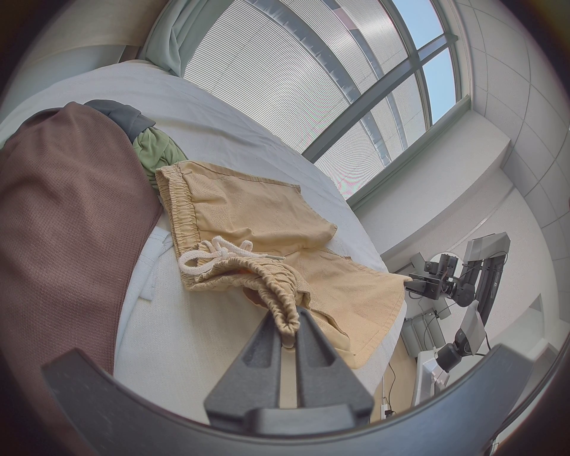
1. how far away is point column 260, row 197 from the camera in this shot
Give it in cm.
33.2 cm
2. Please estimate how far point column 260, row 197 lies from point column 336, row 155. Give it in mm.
1469 mm
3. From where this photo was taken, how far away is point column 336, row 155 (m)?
1.476 m
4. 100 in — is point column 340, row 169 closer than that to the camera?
yes
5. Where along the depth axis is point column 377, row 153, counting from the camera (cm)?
153.6 cm
